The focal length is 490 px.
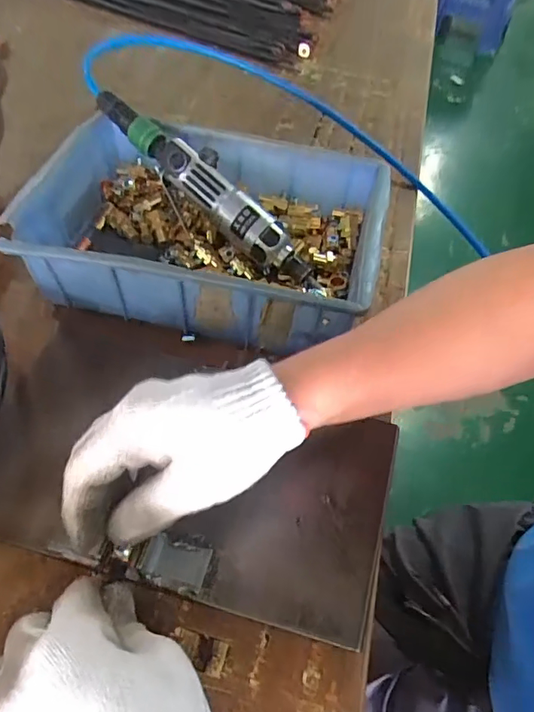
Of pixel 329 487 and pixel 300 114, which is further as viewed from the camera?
pixel 300 114

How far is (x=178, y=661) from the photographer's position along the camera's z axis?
0.220 meters

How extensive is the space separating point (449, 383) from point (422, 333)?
0.045 m

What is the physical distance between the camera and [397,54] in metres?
0.811

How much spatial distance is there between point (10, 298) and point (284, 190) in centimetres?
29.2

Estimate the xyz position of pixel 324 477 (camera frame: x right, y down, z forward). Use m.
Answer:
(0.042, 0.090, 0.350)

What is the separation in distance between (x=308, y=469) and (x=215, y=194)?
267 millimetres

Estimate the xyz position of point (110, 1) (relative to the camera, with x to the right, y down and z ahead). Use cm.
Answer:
(-25.5, -56.7, 86.5)

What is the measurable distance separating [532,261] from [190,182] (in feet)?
0.962

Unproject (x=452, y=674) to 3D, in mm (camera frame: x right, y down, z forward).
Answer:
(155, 266, 382)

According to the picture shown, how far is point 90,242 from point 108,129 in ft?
0.377

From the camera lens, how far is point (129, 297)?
41.7cm

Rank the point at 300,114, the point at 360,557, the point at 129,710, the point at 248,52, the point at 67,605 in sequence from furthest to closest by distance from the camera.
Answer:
the point at 248,52
the point at 300,114
the point at 360,557
the point at 67,605
the point at 129,710

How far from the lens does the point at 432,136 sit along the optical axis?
7.442ft

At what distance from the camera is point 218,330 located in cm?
43.4

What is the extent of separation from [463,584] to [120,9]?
965 millimetres

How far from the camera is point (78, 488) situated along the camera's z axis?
26.3 cm

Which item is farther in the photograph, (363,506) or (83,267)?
(83,267)

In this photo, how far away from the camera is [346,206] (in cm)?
52.6

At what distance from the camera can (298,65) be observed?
81.0cm

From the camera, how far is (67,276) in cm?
41.2

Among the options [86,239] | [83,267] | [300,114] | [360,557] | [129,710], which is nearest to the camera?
[129,710]

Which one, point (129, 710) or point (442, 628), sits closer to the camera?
point (129, 710)
